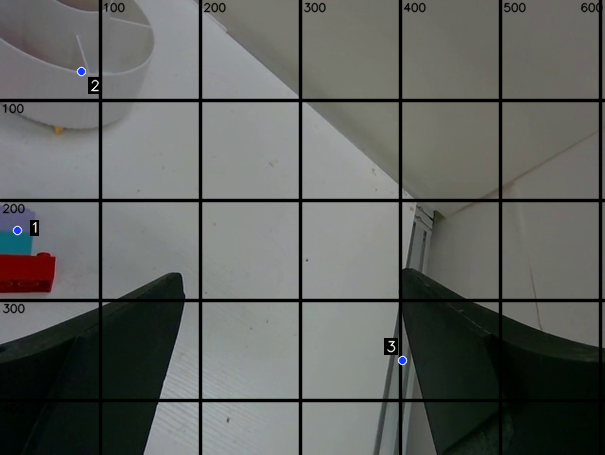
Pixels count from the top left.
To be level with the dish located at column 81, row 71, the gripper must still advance 214 millimetres.
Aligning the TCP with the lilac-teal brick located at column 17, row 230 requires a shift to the left.
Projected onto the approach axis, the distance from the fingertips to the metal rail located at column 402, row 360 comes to 111 millimetres.
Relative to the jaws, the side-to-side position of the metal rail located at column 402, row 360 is 141 millimetres to the right.
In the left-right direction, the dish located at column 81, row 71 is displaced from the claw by 177 millimetres to the left.
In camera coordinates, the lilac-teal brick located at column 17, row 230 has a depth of 285 millimetres.
